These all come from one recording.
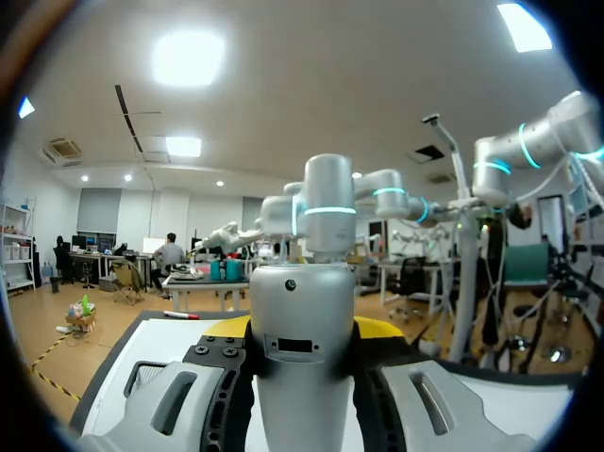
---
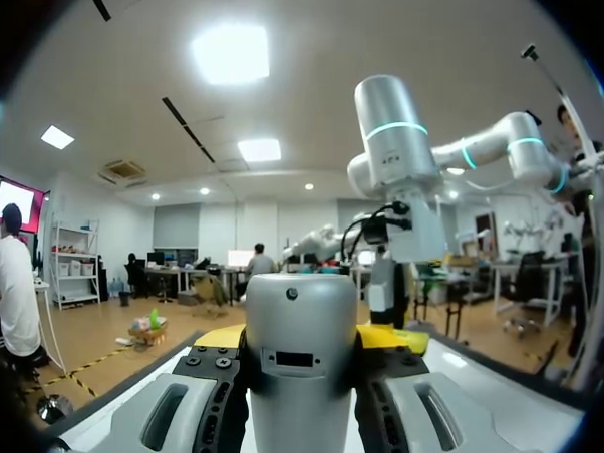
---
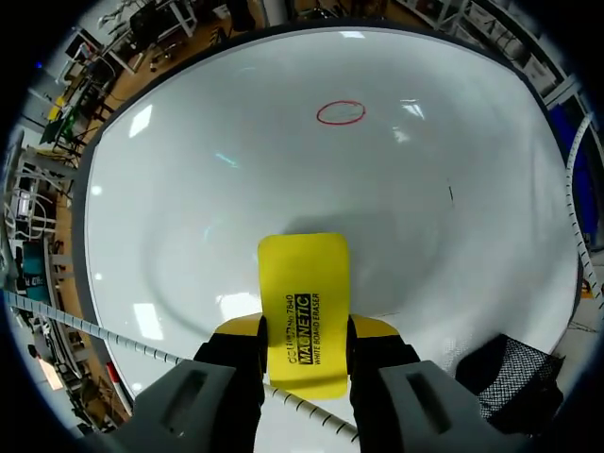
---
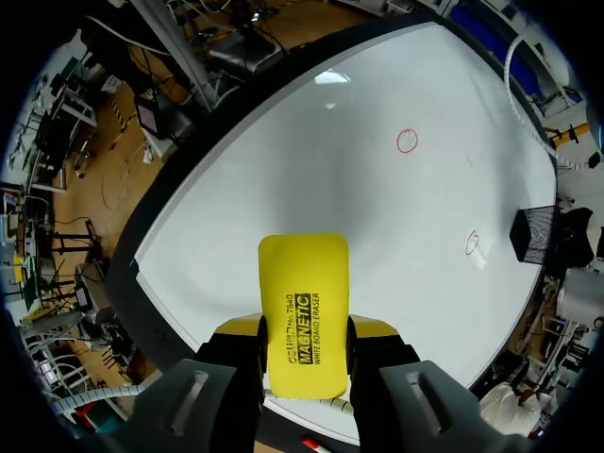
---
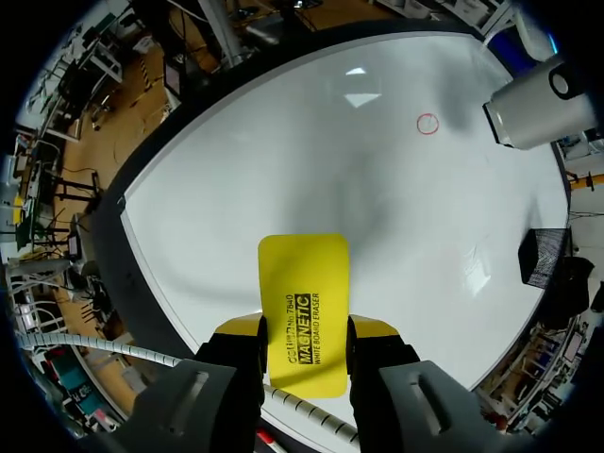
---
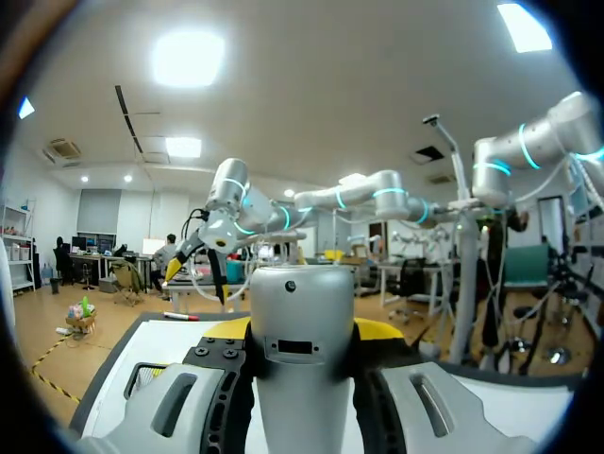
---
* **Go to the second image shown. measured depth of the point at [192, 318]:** 287 cm
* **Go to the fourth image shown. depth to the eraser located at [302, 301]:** 9 cm
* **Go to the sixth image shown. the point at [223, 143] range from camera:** 276 cm
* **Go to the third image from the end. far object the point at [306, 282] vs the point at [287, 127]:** the point at [287, 127]
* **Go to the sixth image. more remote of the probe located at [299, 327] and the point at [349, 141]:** the point at [349, 141]
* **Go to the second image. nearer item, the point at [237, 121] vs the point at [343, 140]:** the point at [237, 121]
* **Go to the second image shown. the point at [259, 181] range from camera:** 420 cm
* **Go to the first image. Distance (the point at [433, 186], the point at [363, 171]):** 198 cm
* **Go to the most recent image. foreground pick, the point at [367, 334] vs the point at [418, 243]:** the point at [367, 334]
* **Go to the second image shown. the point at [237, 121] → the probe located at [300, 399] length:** 282 cm
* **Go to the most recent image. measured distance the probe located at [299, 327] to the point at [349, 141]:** 311 cm
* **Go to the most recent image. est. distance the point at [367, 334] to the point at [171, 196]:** 535 cm
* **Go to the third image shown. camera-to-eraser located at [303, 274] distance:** 9 cm
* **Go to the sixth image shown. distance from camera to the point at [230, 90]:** 163 cm
